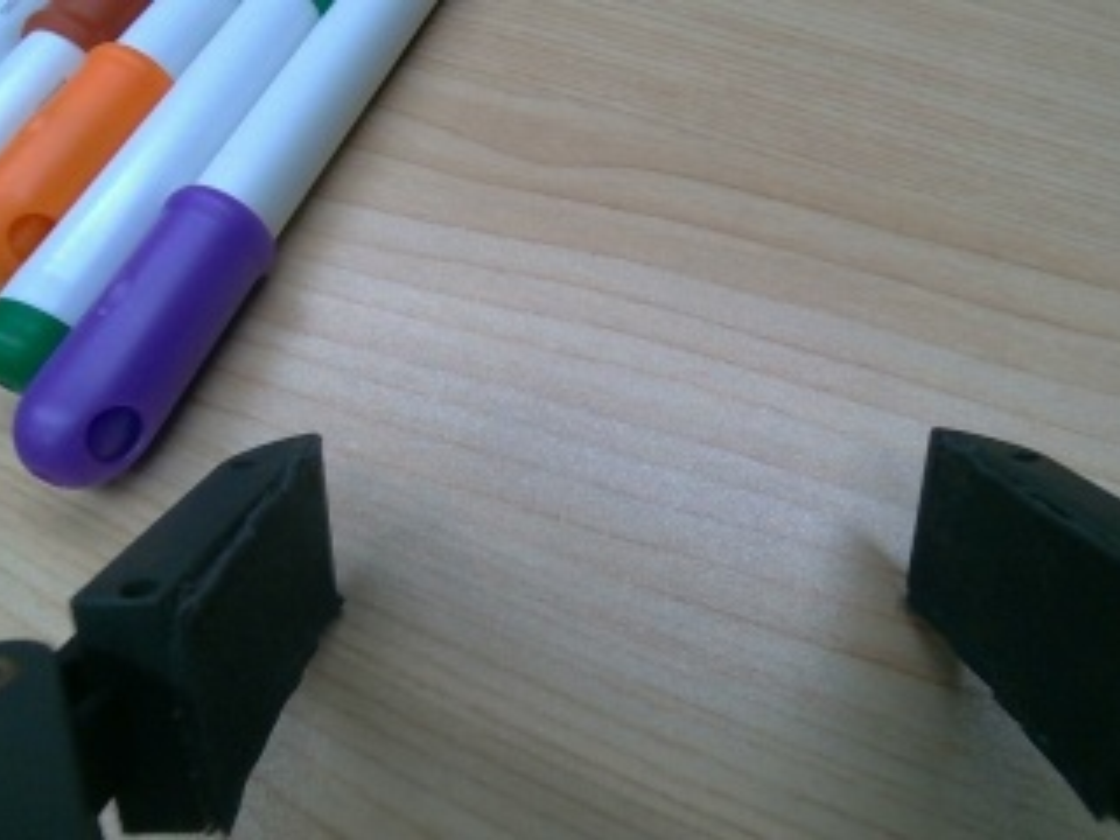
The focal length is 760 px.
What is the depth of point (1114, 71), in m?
0.15
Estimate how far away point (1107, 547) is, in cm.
6.1
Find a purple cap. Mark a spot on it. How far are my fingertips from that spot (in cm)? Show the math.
Where the fingertips would meet: at (615, 464), depth ≈ 11.2 cm
Purple cap: at (110, 383), depth ≈ 9.8 cm
Forward = object depth - fingertip depth = 9.8 - 11.2 = -1.4 cm
Right of the fingertips ≈ -6.6 cm
Down from the fingertips ≈ -1.1 cm
Distance = sqrt(forward^2 + right^2 + down^2) = sqrt((-1.4)^2 + (-6.6)^2 + (-1.1)^2) = 6.8 cm
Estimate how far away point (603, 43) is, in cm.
15.9
